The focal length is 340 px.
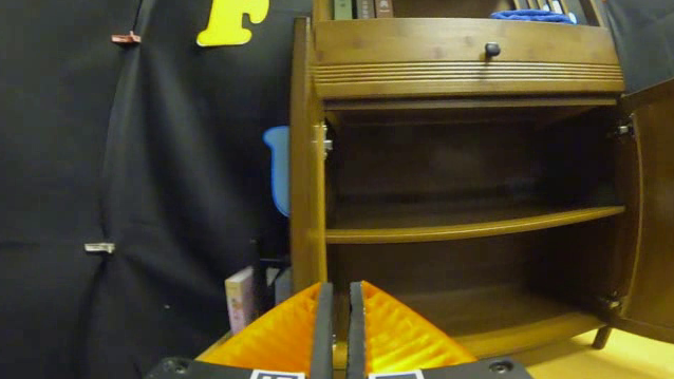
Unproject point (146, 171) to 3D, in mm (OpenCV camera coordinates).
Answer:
(-565, -34, 896)

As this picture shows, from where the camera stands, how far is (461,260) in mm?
823

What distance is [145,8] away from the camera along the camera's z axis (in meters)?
0.884

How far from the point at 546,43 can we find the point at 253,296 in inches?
30.42

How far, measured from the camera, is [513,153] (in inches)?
31.28

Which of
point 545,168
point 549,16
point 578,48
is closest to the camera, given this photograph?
point 578,48

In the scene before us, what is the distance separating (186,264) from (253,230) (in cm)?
24.4

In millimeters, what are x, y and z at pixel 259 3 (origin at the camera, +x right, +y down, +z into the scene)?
(-258, -663, 907)

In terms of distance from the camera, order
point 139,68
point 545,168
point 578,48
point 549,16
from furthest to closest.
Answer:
point 139,68 → point 545,168 → point 549,16 → point 578,48

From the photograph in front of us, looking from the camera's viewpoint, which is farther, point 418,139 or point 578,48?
point 418,139

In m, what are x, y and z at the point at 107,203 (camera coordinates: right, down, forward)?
(-0.662, 0.084, 0.827)

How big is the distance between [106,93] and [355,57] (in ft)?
2.606

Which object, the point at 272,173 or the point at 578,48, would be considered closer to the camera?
the point at 578,48

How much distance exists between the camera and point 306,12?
2.974 ft

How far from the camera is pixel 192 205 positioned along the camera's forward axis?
0.907 metres

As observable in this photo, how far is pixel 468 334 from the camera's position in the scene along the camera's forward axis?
0.595 meters

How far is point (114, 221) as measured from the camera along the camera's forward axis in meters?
0.840

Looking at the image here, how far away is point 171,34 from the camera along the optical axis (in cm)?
89.9

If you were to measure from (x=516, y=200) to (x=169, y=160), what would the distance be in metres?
0.943

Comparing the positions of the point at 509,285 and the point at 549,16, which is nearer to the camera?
the point at 549,16

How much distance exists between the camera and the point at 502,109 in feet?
1.662

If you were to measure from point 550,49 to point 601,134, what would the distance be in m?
0.237

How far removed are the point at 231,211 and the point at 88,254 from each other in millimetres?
453
